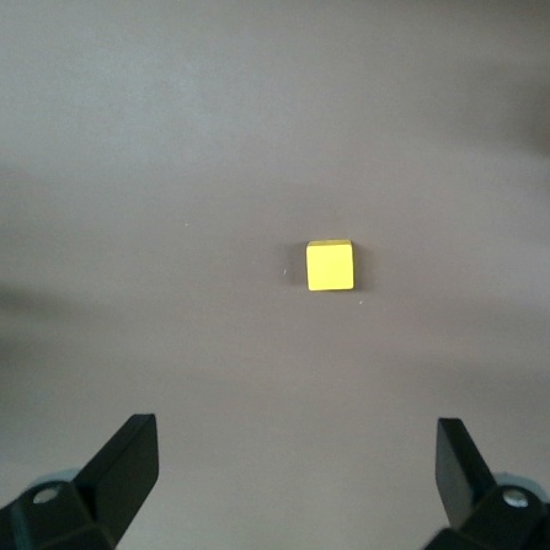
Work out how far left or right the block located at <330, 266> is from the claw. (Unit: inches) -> Right: 0.5 in.
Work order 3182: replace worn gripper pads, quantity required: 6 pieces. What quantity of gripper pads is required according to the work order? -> 6 pieces
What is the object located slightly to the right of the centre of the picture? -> It is a small yellow block.
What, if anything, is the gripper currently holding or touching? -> Nothing; it is empty.
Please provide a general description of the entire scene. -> A small yellow block rests on a plain grey surface, with soft shadows around it. Two black gripper fingers extend into view from the lower left and lower right corners. The remainder of the surface is largely empty apart from a few tiny specks.
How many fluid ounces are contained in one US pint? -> 16 US fluid ounces
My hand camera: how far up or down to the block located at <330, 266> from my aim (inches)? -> Up: 0.3 in.
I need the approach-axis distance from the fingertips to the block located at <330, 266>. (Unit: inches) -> 14.3 in.
